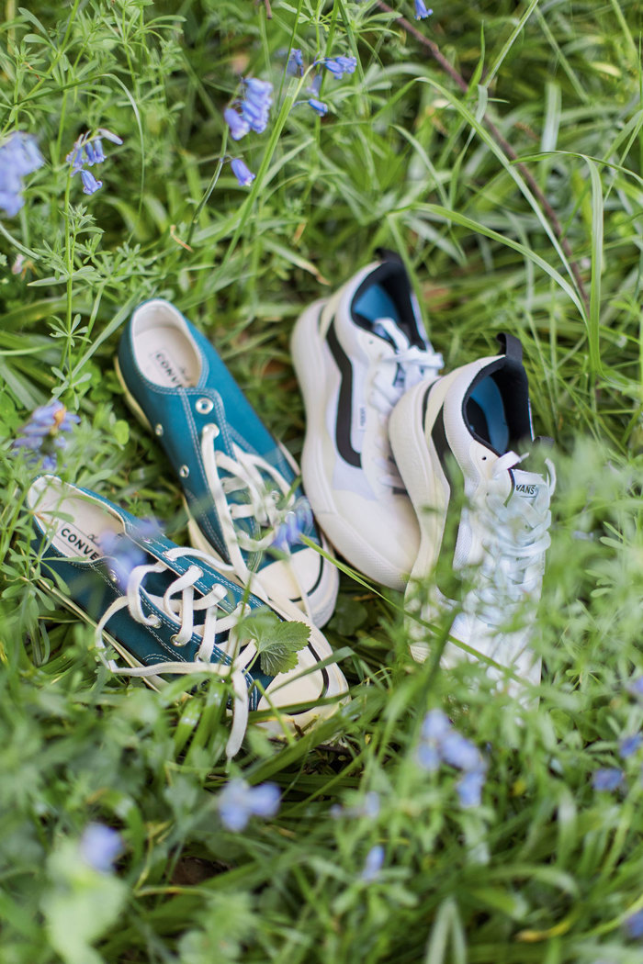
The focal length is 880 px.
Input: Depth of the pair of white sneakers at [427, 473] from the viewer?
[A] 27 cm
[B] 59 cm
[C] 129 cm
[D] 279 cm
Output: B
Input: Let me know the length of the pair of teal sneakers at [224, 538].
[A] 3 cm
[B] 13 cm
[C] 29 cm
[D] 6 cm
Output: C
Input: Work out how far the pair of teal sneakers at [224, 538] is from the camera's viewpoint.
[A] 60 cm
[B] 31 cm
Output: A
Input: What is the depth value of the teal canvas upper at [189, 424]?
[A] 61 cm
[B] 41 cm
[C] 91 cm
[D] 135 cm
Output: A
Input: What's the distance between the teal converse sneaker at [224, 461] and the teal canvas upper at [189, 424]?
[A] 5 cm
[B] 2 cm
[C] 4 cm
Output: C
